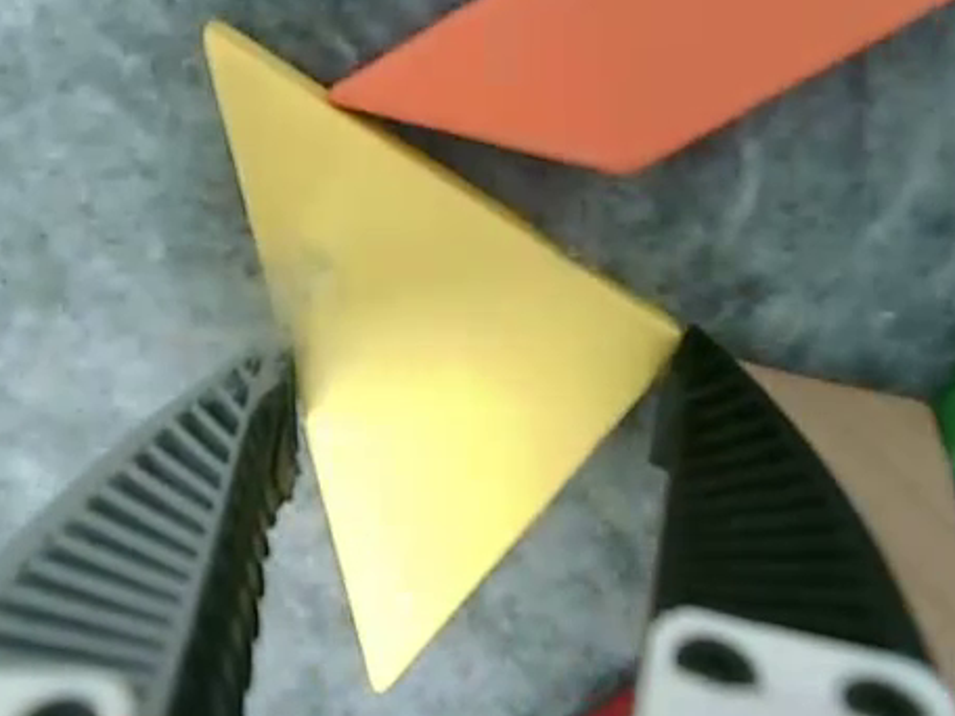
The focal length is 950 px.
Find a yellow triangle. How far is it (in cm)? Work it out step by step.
Location: (468, 361)
Edges: (298, 356), (598, 278)
Size in pixels = √((598 − 298)² + (356 − 278)²) = 310 px
Real size ≈ 3.7 cm
Distance from the camera = focal length × real size / size in pixels = 950 × 3.7 / 310 = 11.3 cm
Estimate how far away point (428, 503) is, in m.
0.120
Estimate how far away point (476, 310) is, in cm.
11.1
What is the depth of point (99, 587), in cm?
8.4
